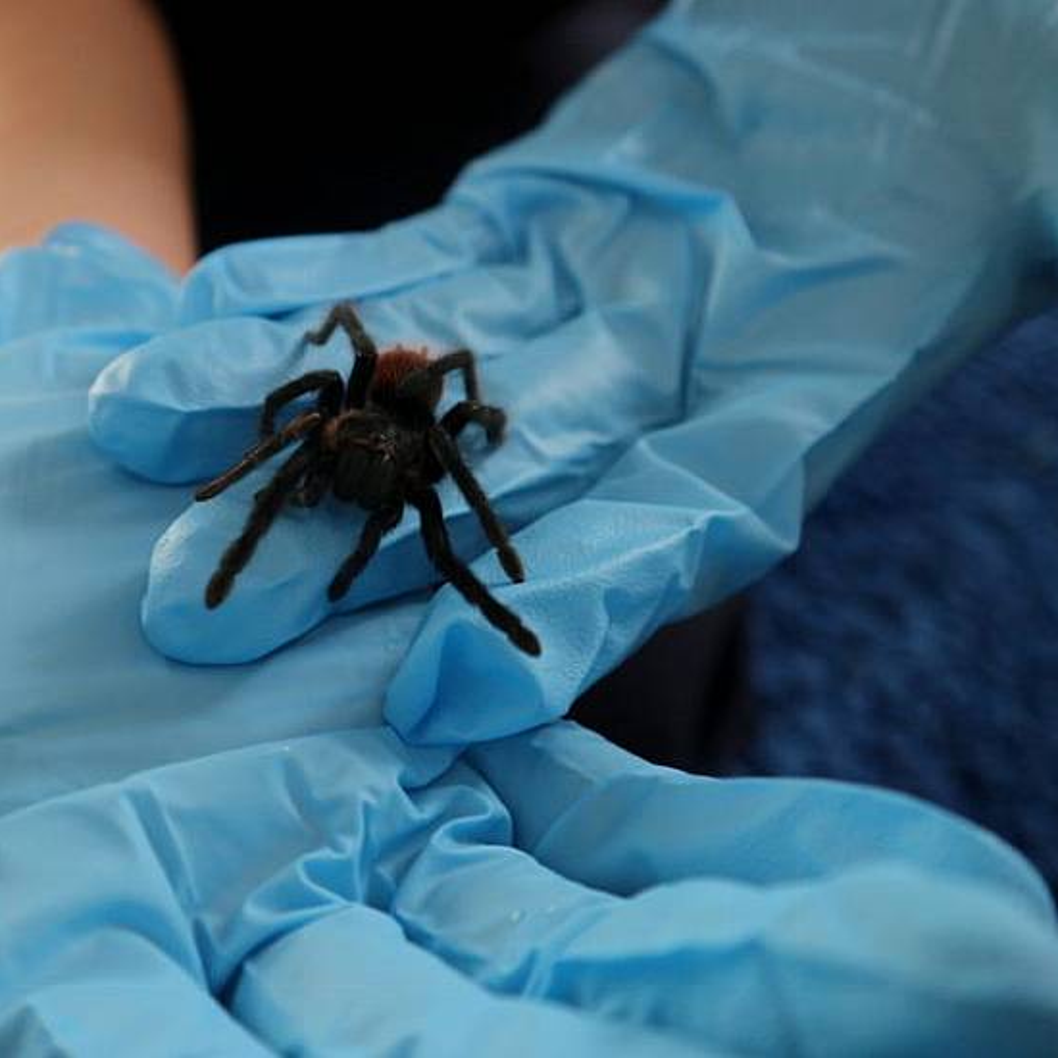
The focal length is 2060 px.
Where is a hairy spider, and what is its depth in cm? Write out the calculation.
Pixel: (377, 464)
Endpoints: (270, 395), (539, 641)
Apparent span = √((539 - 270)² + (641 - 395)²) = 365 px
Actual span ≈ 5.3 cm
Depth = focal length × actual span / apparent span = 2060 × 5.3 / 365 = 29.9 cm
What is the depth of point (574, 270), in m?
0.362
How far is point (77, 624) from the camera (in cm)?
29.6
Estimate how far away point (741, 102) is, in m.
0.374
